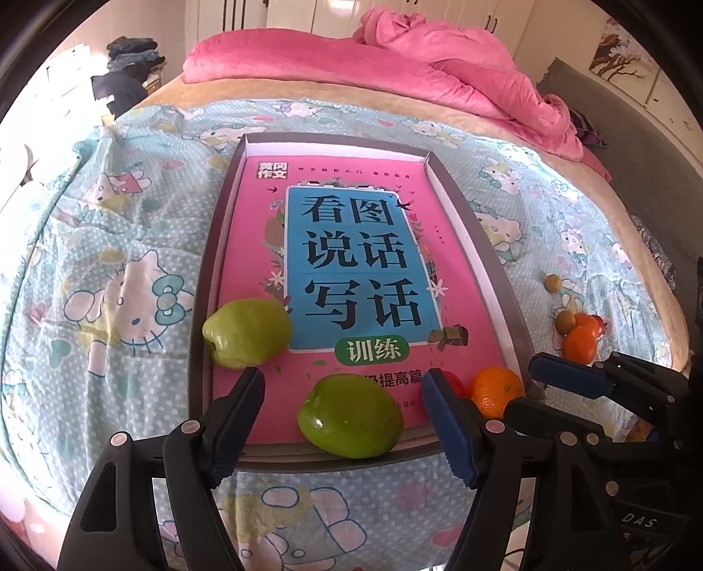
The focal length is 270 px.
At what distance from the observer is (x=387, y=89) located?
53.1cm

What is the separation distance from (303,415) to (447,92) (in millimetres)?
803

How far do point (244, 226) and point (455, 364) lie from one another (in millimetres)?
198

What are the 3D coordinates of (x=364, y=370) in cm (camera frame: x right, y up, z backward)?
(1.2, -4.4, -16.8)

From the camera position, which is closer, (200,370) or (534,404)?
(534,404)

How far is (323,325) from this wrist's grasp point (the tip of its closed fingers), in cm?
5.4

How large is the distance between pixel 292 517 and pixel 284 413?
0.220ft

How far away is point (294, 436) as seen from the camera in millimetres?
140

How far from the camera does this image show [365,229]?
0.757 ft

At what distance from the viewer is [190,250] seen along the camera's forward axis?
0.619 feet

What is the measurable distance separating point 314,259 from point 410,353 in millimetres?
98

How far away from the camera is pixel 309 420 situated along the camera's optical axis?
0.117m

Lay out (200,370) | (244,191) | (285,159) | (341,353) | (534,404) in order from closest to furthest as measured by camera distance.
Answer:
1. (534,404)
2. (200,370)
3. (341,353)
4. (244,191)
5. (285,159)

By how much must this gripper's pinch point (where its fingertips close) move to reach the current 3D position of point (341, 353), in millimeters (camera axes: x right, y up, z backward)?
(-3, 1, -41)

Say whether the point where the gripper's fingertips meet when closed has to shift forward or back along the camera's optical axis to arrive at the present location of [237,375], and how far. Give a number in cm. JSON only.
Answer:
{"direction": "forward", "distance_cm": 1.9}

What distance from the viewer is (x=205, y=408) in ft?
0.421

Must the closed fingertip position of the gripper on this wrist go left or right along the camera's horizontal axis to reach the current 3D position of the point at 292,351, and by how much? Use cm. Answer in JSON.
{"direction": "left", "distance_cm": 3.4}

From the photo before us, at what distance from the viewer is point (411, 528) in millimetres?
124

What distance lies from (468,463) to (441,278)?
6.86 inches

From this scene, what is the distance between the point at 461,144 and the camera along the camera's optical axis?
411 mm

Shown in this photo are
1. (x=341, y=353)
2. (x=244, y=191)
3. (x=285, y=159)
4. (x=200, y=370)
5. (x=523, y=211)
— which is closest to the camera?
(x=200, y=370)

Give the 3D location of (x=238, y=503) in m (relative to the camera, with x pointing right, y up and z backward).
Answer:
(-0.063, -0.118, -0.117)

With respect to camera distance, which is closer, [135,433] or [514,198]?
[135,433]

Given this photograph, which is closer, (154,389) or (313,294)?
(154,389)

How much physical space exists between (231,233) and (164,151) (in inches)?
8.00

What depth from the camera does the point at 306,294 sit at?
0.188 metres

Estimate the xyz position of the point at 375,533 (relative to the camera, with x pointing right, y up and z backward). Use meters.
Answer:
(0.018, -0.144, -0.121)
